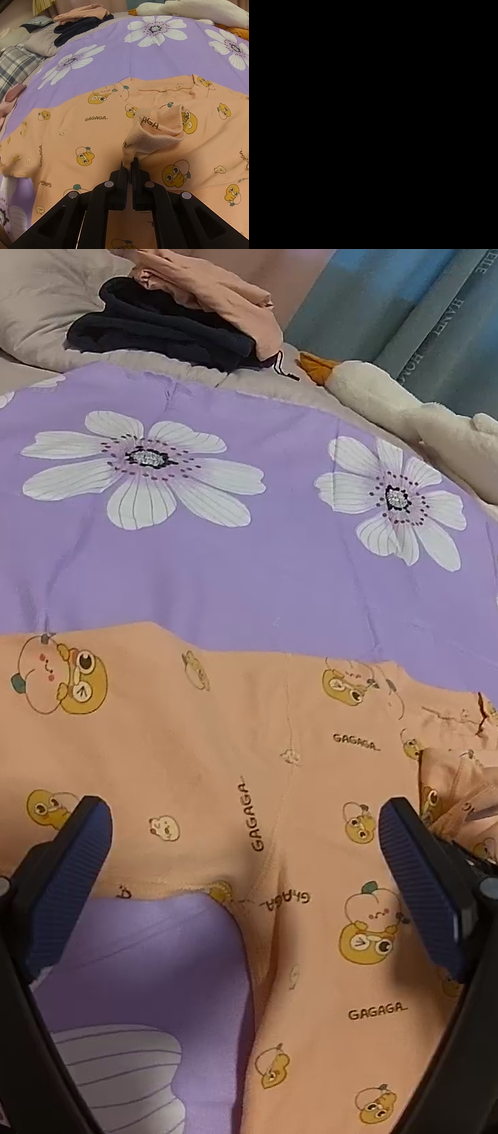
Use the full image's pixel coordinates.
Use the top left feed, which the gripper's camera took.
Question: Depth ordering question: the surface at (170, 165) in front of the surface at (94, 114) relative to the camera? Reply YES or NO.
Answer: YES

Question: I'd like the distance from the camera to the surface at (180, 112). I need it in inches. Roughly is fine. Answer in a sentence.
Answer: The surface at (180, 112) lies at roughly 4 in from the camera.

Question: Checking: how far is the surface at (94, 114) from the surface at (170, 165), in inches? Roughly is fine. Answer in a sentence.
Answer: The distance separating the surface at (94, 114) and the surface at (170, 165) is roughly 5 in.

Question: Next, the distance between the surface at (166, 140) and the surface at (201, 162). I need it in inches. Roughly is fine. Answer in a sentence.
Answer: The estimated distance from the surface at (201, 162) to the surface at (166, 140) is 2 in.

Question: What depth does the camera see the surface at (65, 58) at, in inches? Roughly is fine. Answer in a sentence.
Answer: Relative to the camera, the surface at (65, 58) sits at a depth of 15 in.

